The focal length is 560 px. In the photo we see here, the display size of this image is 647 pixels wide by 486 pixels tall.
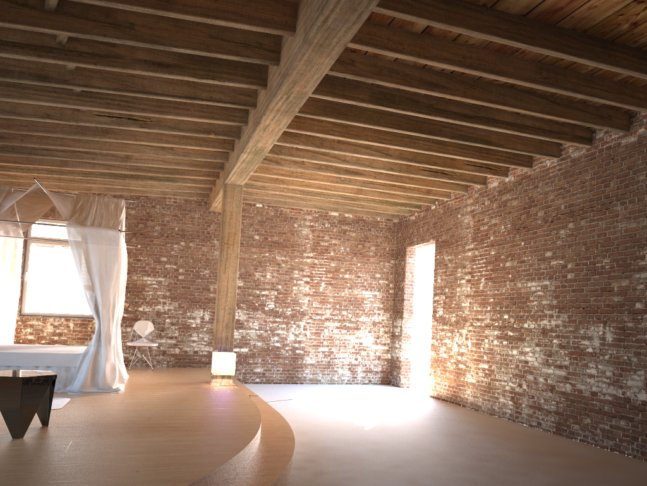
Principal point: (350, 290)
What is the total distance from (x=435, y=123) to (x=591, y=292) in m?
2.86

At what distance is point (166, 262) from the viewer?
10887mm

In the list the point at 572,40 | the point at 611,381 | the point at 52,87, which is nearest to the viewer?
the point at 572,40

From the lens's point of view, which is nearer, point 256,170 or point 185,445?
point 185,445

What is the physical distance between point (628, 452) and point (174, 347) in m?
8.08

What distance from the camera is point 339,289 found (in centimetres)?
1208

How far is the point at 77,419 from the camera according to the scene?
5296mm

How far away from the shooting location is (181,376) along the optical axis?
9.34 m

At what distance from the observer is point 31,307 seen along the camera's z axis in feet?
33.3

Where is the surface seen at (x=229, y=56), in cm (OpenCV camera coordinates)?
(-109, -208, 495)

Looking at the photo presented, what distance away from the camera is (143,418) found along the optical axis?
5509 millimetres

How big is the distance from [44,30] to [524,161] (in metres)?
6.17

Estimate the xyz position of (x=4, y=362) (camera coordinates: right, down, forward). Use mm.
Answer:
(-4276, 882, 6871)

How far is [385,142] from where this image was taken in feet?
24.1

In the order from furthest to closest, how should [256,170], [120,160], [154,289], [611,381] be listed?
1. [154,289]
2. [256,170]
3. [120,160]
4. [611,381]

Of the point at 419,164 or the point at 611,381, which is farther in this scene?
the point at 419,164

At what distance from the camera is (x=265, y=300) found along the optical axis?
11.5 meters

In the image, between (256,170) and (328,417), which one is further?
(256,170)

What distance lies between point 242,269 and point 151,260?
1.75 m

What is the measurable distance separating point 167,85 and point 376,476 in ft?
14.7

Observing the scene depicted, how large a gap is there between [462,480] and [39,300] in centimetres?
865

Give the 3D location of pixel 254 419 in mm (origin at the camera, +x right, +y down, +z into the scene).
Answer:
(-988, 1318, 5749)

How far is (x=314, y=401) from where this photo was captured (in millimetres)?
9309
